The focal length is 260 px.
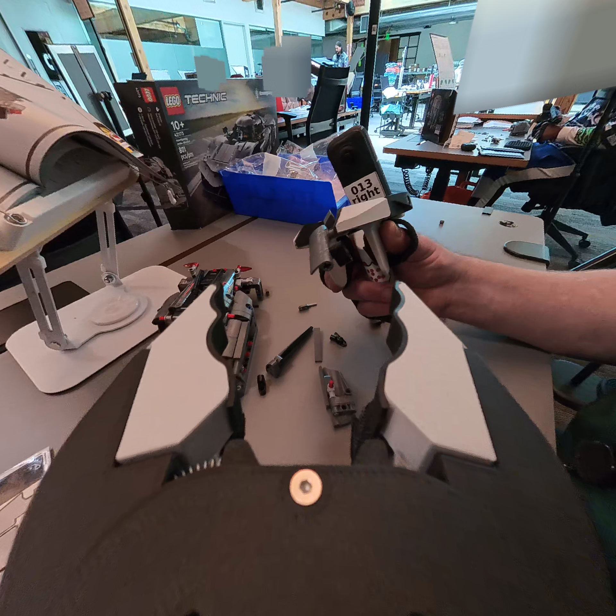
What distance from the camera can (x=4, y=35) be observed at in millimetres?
4056

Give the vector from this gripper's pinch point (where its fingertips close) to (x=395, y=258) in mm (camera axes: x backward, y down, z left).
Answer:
(-76, -28, -77)

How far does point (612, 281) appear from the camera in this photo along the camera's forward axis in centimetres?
27.3

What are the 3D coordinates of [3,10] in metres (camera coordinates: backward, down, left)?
(-3.931, -4.521, 4.638)

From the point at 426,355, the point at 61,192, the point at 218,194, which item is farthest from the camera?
the point at 218,194

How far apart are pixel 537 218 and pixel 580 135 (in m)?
1.359

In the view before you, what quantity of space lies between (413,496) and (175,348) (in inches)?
3.09

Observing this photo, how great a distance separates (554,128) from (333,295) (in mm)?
2025

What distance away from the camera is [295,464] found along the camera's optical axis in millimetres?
226

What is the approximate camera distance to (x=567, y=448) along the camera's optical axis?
237 millimetres

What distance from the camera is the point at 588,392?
1.020 meters

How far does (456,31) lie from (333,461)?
7067mm

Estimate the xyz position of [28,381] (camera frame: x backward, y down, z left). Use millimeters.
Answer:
(-299, 85, 323)

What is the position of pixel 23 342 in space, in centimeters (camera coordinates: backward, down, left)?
(-33.9, 4.6, 37.3)

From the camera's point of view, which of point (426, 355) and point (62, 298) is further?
point (62, 298)

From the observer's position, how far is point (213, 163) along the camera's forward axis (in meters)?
0.585

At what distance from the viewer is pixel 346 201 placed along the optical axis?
57.6 cm

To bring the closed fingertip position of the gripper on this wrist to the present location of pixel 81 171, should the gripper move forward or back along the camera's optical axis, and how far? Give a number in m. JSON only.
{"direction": "forward", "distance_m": 0.125}

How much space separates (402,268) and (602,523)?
9.17 inches

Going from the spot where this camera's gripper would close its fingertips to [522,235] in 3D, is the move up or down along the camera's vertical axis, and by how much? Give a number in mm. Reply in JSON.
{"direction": "up", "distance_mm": 133}

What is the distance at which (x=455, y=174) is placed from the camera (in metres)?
2.641

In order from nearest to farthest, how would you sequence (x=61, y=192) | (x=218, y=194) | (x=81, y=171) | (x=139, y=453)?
1. (x=139, y=453)
2. (x=61, y=192)
3. (x=81, y=171)
4. (x=218, y=194)

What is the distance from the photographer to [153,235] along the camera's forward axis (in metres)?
0.583

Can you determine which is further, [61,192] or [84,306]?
[84,306]

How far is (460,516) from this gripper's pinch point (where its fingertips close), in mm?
121

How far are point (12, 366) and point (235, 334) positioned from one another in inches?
11.31

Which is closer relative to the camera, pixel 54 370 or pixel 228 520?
pixel 228 520
